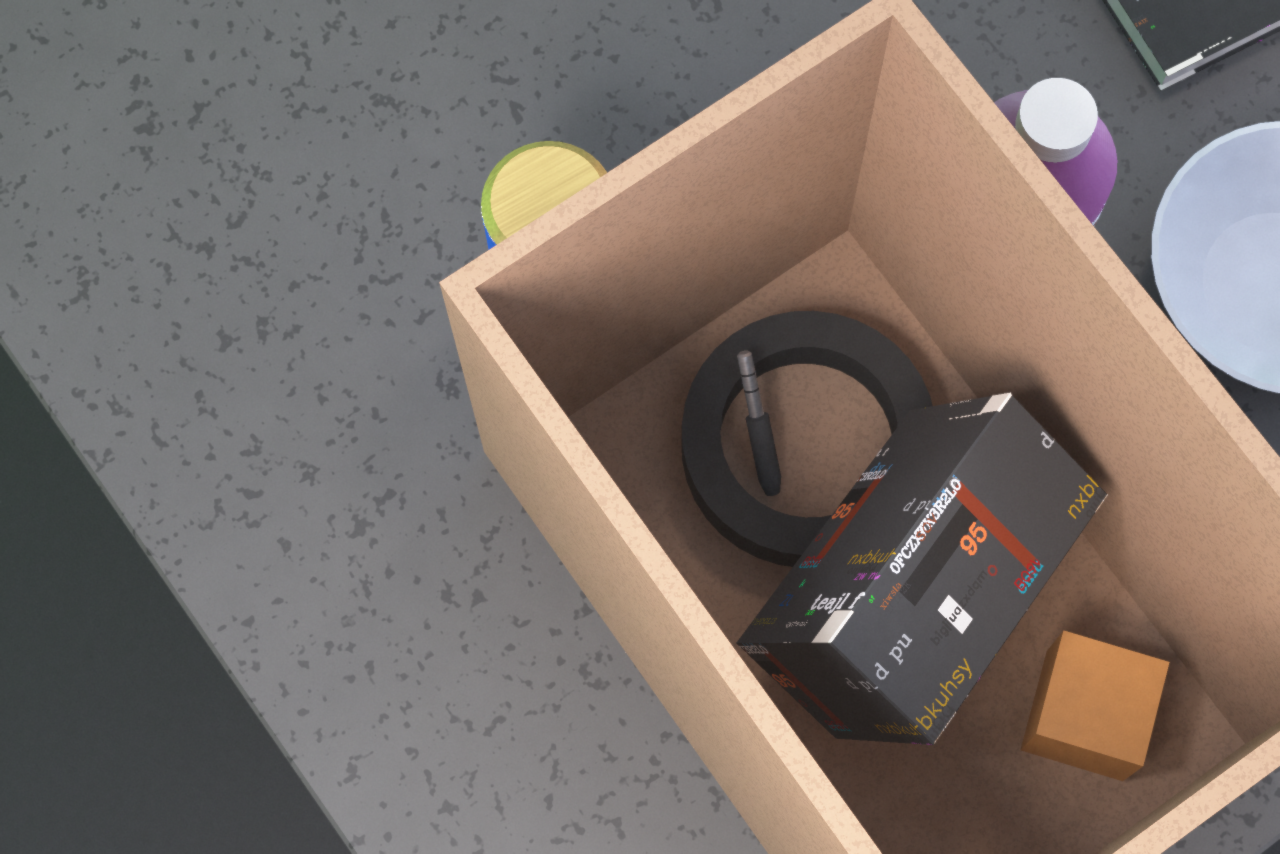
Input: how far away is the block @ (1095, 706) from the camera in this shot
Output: about 964 mm
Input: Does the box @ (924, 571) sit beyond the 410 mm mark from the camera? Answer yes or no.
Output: yes
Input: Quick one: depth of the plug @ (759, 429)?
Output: about 1017 mm
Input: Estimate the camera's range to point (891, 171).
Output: about 968 mm
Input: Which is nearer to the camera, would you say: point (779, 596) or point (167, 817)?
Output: point (779, 596)
